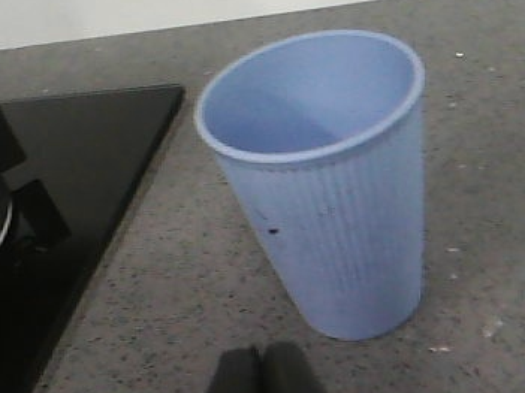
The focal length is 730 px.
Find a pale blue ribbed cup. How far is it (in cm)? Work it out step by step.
Pixel: (311, 121)
Edge pixels: (308, 320), (310, 33)
Size in the image = √((310 - 308)² + (320 - 33)²) = 287 px
True size ≈ 11.7 cm
Depth = focal length · true size / size in the image = 730 · 11.7 / 287 = 29.8 cm
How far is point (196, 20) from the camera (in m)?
0.584
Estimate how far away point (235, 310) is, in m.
0.338
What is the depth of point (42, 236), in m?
0.407
